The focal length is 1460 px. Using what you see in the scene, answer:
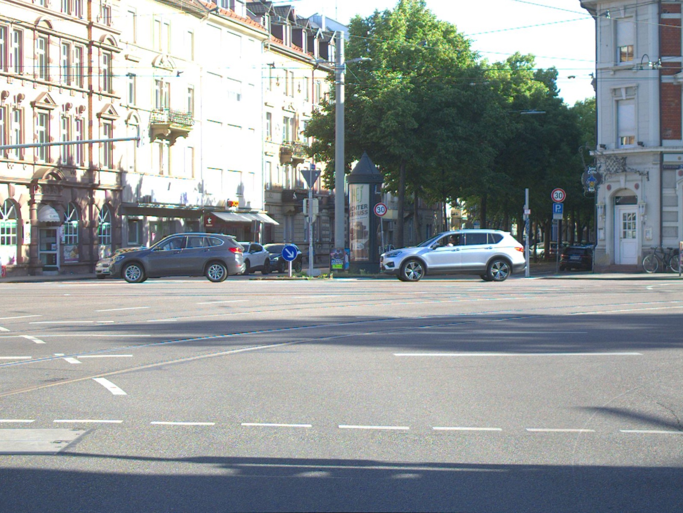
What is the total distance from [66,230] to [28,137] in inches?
211

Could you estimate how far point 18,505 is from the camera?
25.5 feet

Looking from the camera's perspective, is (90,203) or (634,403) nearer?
(634,403)

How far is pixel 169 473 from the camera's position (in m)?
8.83

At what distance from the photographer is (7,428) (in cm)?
1056

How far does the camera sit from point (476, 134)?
226 feet

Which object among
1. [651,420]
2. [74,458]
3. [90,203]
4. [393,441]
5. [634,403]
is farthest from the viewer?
[90,203]

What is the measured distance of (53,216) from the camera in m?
68.1

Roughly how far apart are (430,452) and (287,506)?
2163 millimetres

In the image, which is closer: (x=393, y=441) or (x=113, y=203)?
(x=393, y=441)

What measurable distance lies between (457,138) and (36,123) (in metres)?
19.6

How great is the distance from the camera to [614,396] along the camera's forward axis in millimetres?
13171

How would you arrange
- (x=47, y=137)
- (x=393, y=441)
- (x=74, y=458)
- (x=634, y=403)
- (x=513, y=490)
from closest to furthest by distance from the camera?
(x=513, y=490)
(x=74, y=458)
(x=393, y=441)
(x=634, y=403)
(x=47, y=137)

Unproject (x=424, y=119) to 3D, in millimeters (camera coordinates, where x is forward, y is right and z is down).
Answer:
(66858, 3788, -6229)

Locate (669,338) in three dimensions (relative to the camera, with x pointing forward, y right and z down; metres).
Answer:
(19.67, 4.40, 1.09)

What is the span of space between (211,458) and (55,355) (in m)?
7.63

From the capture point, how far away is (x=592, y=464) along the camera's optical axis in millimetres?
9426

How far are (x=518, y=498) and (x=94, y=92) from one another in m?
66.4

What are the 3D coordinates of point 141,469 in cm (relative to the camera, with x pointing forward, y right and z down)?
(890, -122, 128)

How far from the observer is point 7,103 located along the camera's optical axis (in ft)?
211

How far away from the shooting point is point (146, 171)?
255ft

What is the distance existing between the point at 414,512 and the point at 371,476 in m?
1.03

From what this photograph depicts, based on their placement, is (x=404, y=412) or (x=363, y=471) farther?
(x=404, y=412)
